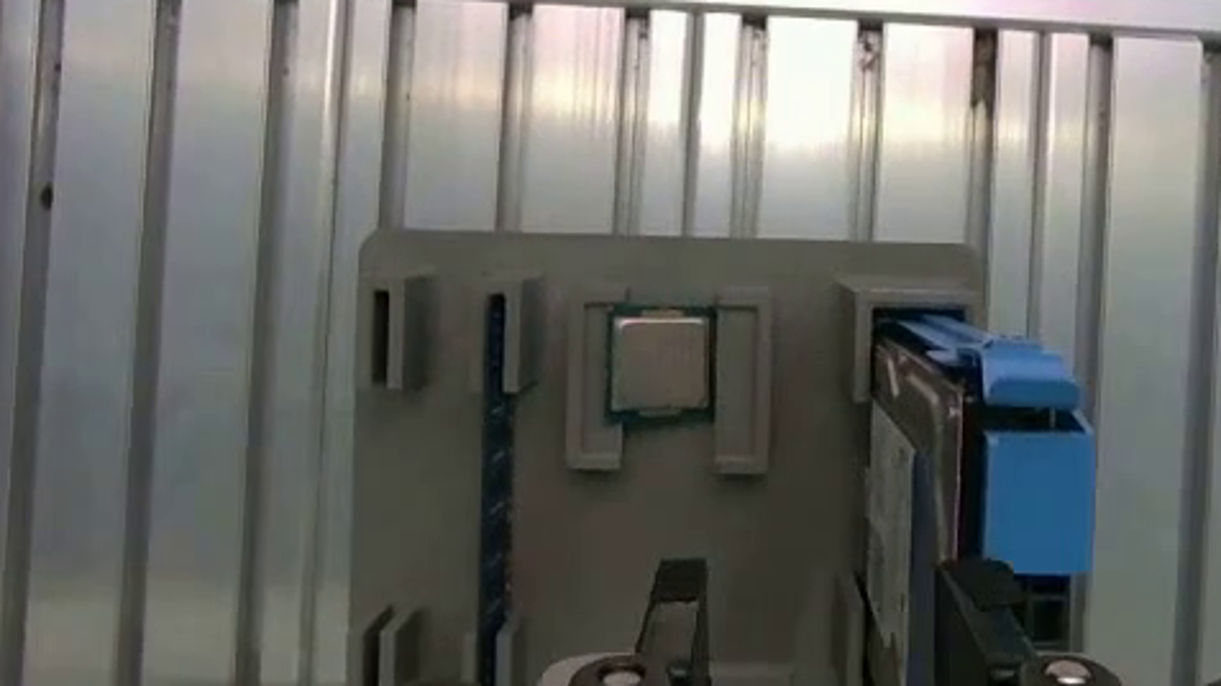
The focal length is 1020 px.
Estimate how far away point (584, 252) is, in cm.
33.7
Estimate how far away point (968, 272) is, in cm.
34.1
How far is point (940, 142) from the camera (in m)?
0.350
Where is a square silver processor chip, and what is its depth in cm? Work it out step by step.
Location: (656, 349)
Edge pixels: (660, 313), (660, 413)
Apparent span = 413 - 313 = 100 px
Real span ~ 3.2 cm
Distance = focal length * real span / apparent span = 1020 * 3.2 / 100 = 32.6 cm
